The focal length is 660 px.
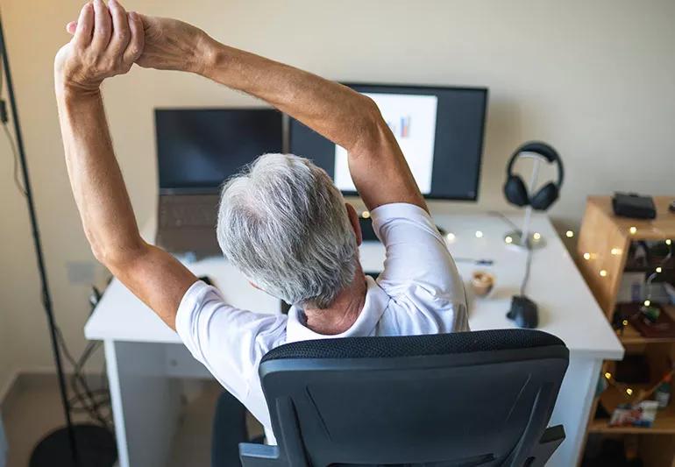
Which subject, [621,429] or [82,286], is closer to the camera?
[621,429]

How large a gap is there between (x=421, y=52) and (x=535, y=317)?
2.76 feet

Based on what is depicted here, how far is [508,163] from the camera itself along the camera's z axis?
1931 mm

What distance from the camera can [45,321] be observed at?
7.83ft

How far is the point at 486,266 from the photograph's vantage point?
6.15ft

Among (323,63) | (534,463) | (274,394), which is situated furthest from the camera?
(323,63)

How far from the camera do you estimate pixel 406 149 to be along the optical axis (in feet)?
6.43

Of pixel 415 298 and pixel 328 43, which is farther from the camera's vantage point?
pixel 328 43

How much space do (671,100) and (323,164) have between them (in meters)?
1.05

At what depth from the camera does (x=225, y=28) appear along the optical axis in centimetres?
192

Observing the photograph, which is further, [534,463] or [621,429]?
[621,429]

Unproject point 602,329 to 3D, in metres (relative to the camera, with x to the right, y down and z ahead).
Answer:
(0.64, 0.23, 1.61)

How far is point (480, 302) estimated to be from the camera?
171cm

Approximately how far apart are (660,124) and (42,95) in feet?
6.13

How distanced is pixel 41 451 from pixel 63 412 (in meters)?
0.22

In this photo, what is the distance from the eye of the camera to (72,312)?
237 centimetres

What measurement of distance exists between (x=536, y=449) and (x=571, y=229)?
1427mm

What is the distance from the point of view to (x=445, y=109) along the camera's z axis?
1.92 meters

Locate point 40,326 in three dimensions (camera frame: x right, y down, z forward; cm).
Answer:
(-107, 33, 239)

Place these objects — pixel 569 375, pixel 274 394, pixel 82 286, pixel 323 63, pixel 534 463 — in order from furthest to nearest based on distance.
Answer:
pixel 82 286
pixel 323 63
pixel 569 375
pixel 534 463
pixel 274 394

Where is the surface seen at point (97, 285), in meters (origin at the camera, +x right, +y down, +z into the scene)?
(-0.83, 0.18, 2.31)

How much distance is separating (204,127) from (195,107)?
0.07m

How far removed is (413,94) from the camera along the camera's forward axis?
6.21 ft
